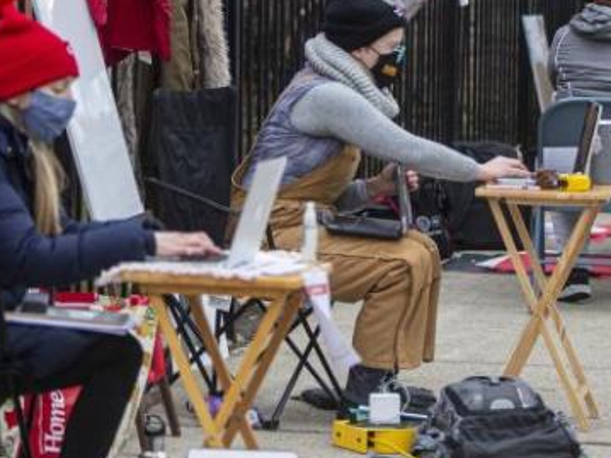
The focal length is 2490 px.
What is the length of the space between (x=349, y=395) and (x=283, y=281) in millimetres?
2063

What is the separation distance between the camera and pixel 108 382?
6.38 m

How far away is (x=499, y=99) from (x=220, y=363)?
8.08 m

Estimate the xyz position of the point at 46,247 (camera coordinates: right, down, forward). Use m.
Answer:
(-0.63, 0.05, 6.11)

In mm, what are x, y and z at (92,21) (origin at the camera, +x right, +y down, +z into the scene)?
(-729, -712, 8533)

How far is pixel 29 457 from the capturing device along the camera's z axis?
6.48 metres

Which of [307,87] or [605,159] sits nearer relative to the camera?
[307,87]

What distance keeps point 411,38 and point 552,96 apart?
0.94 meters

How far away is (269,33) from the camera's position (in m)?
10.9

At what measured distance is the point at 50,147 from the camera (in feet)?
21.1

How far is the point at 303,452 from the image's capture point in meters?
8.00

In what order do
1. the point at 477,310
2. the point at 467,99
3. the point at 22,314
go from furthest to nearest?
the point at 467,99, the point at 477,310, the point at 22,314

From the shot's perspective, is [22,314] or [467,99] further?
[467,99]

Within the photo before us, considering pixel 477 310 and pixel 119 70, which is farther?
pixel 477 310

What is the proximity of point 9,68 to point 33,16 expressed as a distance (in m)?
2.19

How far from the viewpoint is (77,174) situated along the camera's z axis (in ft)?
27.3

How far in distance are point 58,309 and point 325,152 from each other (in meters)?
2.07

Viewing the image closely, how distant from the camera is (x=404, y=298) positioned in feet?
26.3

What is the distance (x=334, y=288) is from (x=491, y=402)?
0.64m

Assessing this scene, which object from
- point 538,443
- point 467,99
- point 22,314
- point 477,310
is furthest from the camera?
point 467,99

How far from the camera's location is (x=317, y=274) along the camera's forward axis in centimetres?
615

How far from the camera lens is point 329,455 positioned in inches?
313

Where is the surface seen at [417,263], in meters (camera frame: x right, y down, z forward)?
(0.36, 0.11, 8.02)
